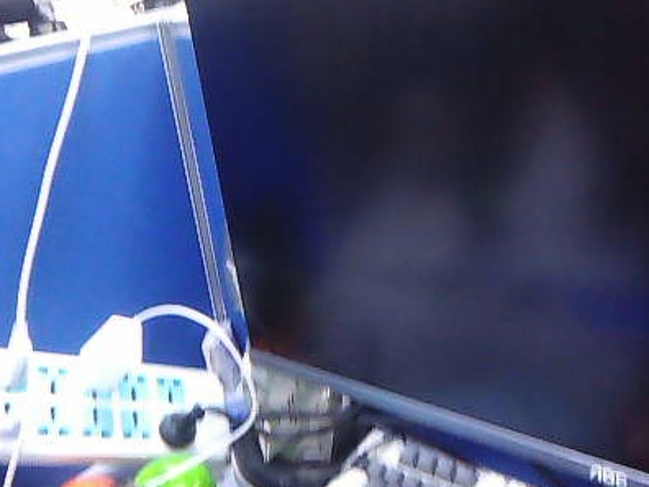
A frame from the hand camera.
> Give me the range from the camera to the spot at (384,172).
Maybe 19.2 inches.
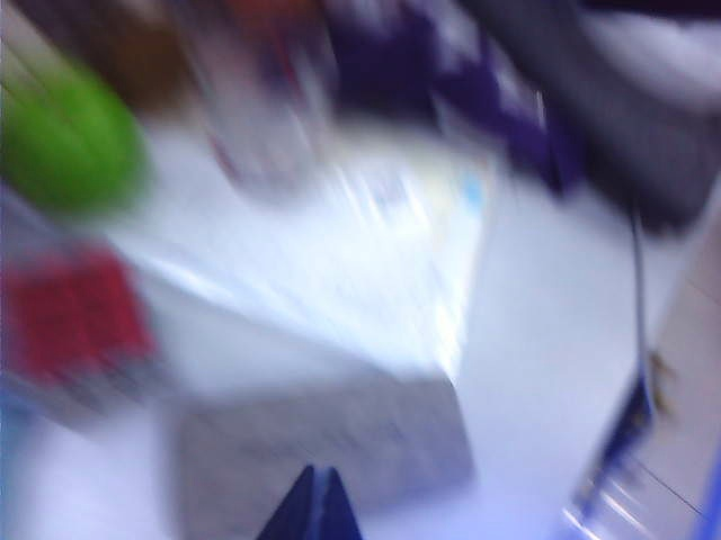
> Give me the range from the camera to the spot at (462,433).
Maybe 11.2 inches.
